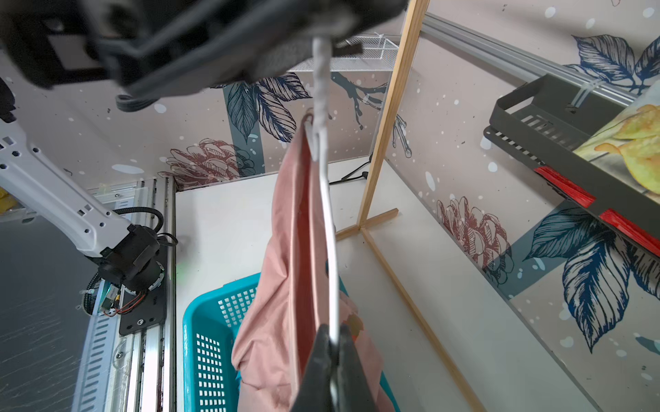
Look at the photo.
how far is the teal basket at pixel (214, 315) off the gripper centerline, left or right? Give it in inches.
Left by 8 in.
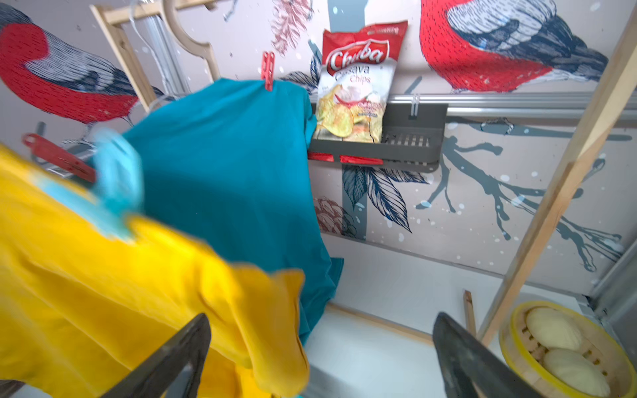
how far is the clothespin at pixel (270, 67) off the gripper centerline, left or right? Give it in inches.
Left by 3 in.
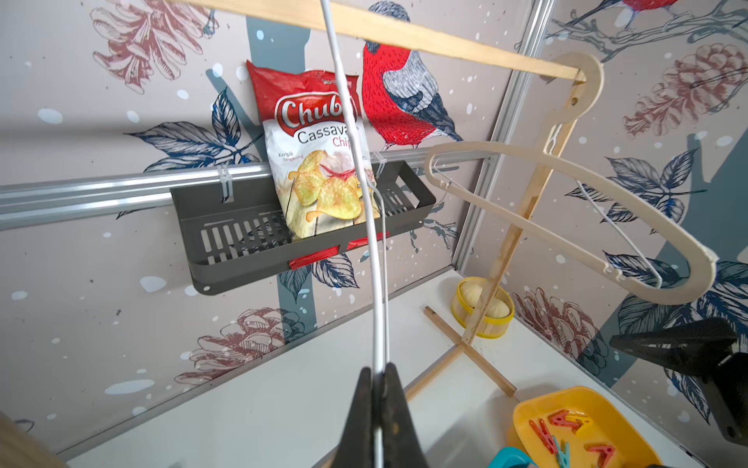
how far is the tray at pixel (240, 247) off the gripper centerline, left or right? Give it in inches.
Left by 7 in.
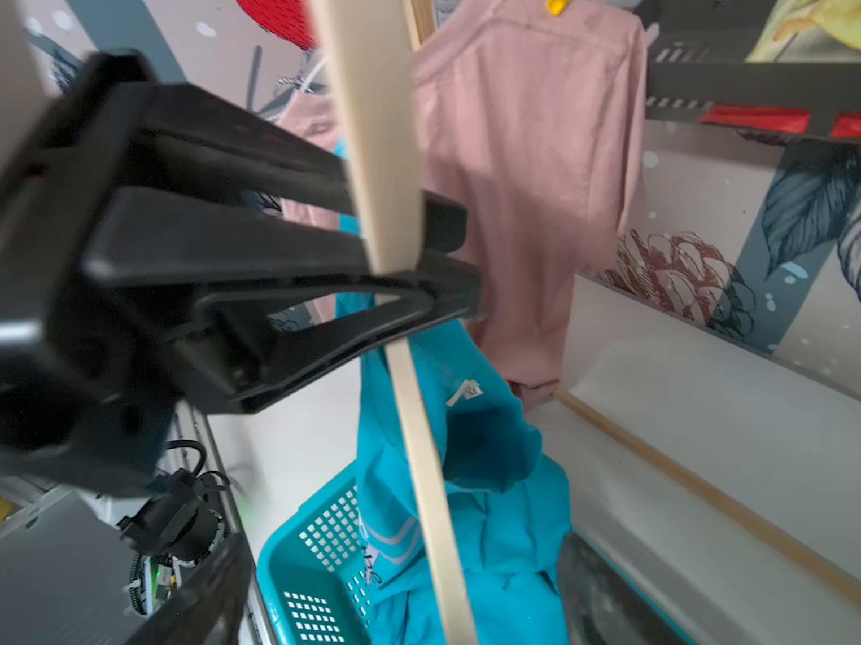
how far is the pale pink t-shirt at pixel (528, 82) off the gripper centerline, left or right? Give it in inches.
Right by 5 in.
